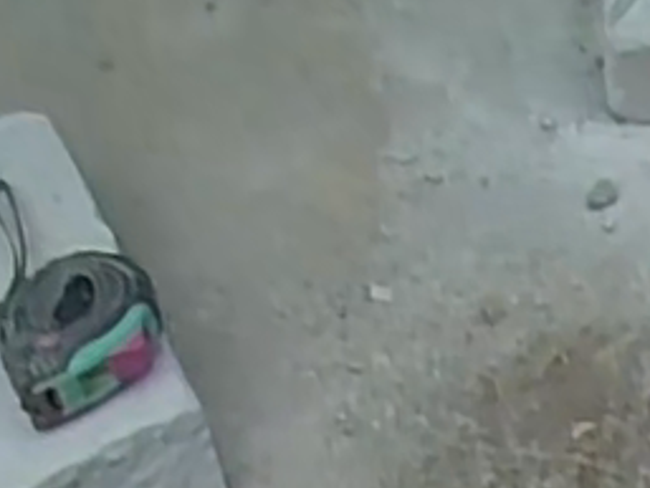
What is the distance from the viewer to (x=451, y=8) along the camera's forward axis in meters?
1.034

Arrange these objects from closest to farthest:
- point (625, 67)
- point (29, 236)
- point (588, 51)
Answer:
point (29, 236), point (625, 67), point (588, 51)

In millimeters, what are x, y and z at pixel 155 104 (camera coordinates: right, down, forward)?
(-110, -91, 1004)

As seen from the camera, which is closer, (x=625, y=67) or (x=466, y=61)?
(x=625, y=67)

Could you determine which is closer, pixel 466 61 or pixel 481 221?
pixel 481 221

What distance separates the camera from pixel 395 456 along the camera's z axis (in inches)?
29.84

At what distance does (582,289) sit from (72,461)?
11.56 inches

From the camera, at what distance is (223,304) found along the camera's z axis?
84.1cm

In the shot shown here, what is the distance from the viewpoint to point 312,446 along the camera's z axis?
77.5 centimetres

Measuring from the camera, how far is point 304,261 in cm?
85.8

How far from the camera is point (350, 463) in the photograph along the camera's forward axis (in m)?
0.762

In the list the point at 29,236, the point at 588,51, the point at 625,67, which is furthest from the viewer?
the point at 588,51

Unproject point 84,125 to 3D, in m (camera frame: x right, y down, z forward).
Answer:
(-0.157, -0.079, 1.014)

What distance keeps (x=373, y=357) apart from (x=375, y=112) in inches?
8.07

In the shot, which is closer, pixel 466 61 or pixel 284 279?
pixel 284 279

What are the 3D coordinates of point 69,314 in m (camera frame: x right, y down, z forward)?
(-0.115, 0.032, 0.701)

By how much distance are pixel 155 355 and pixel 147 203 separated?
0.231 meters

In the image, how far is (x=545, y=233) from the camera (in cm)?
85.2

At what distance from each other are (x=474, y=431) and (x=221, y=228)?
208 mm

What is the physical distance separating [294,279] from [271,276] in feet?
0.042

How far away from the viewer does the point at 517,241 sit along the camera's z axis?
853mm

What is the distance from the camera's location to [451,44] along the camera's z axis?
100.1 cm

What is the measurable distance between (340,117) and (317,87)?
0.105 ft
